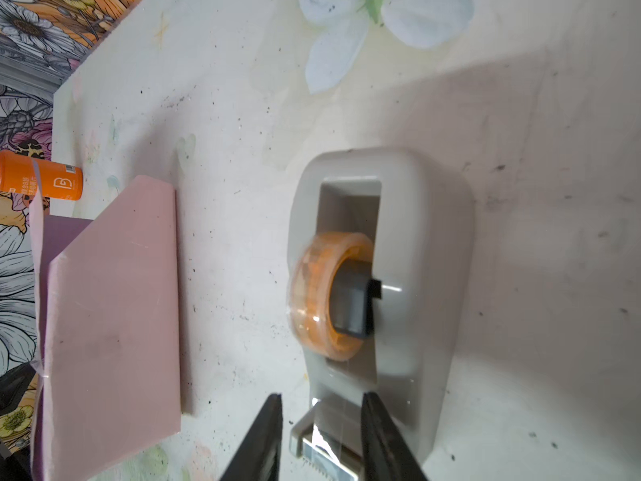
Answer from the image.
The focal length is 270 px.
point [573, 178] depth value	9 centimetres
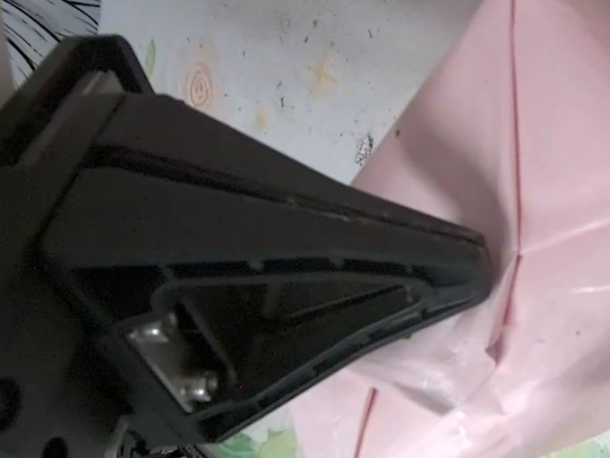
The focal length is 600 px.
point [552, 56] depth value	12 centimetres
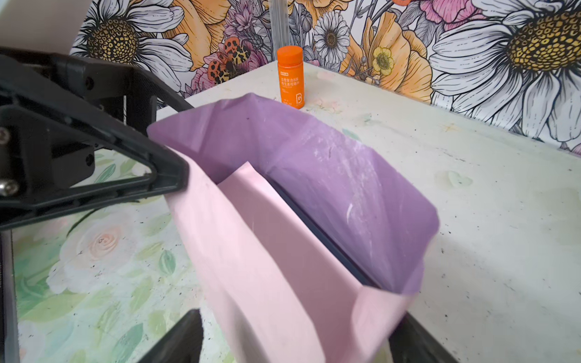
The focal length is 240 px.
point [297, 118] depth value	14 centimetres
